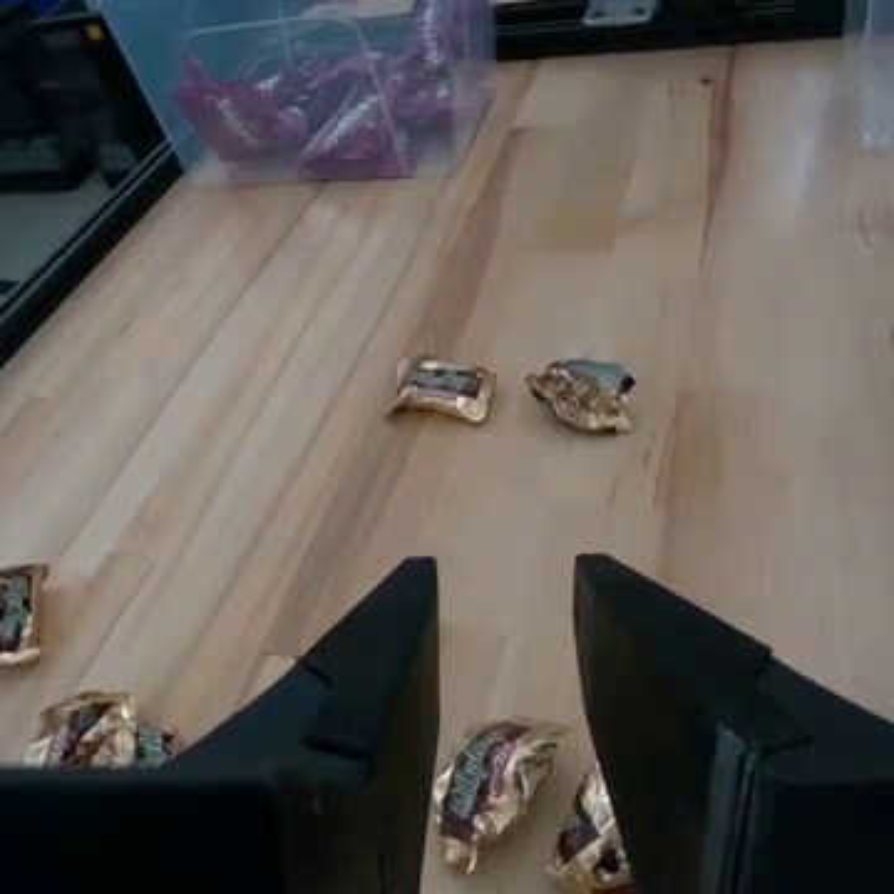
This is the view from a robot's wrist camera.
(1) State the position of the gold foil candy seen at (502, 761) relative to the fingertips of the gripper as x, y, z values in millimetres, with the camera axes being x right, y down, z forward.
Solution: 14, 72, 129
